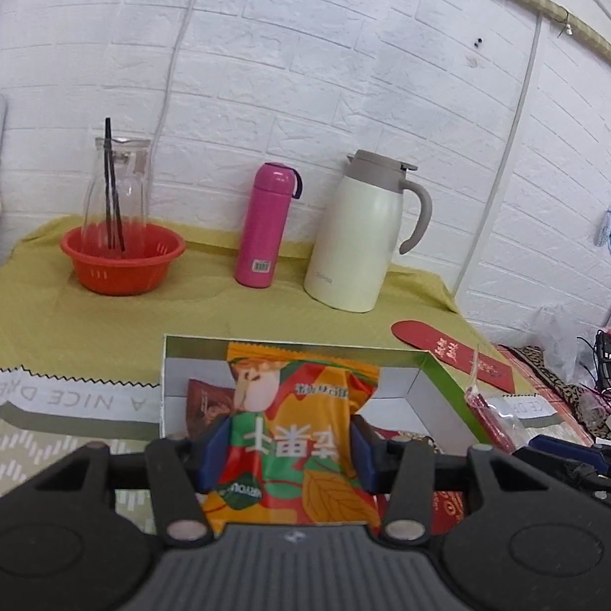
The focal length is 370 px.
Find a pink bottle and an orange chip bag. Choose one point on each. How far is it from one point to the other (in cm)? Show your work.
Pink bottle: pixel (274, 185), depth ≈ 52.2 cm
Orange chip bag: pixel (287, 471), depth ≈ 12.9 cm
Offset in the image plane ≈ 27.0 cm
Depth offset = 52.2 − 12.9 = 39.3 cm
Distance = √(offset in the image plane² + depth offset²) = √(27.0² + 39.3²) = 47.7 cm
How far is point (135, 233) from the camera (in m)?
0.475
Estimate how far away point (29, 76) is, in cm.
37.0
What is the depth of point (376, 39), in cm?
47.9
